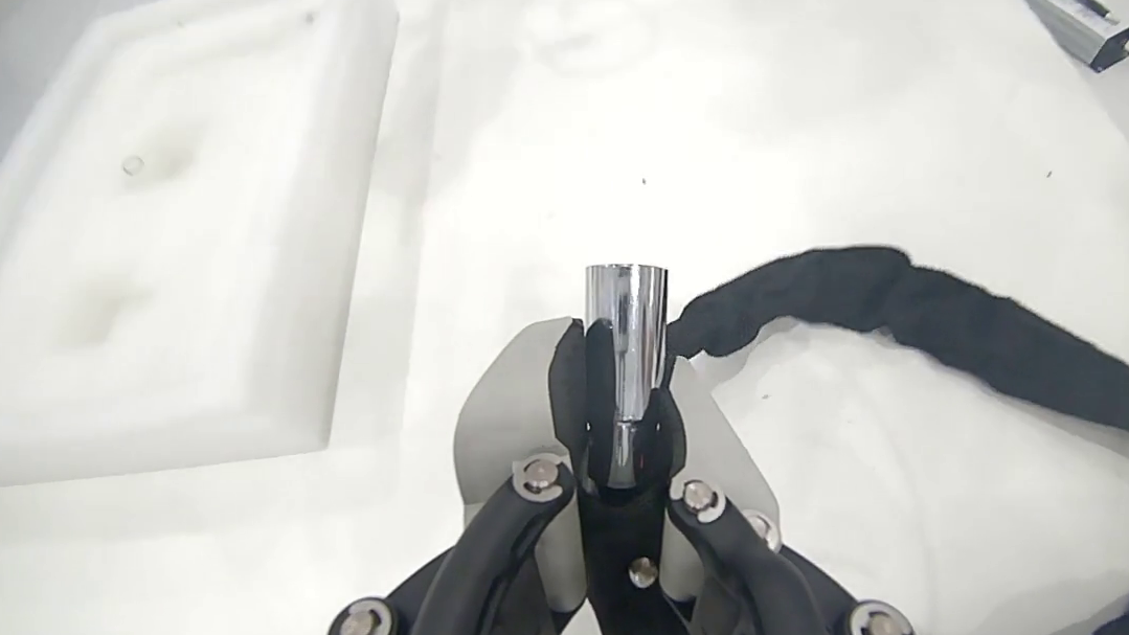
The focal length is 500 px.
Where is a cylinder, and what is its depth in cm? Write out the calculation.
Position in the image: (625, 295)
Opposite edges: (621, 489), (626, 264)
Apparent span = sqrt((626 - 621)**2 + (489 - 264)**2) = 225 px
Physical span ~ 5.0 cm
Depth = focal length * physical span / apparent span = 500 * 5.0 / 225 = 11.1 cm
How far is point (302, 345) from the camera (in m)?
0.200
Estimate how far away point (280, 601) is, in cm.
17.9
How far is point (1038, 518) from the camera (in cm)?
16.1
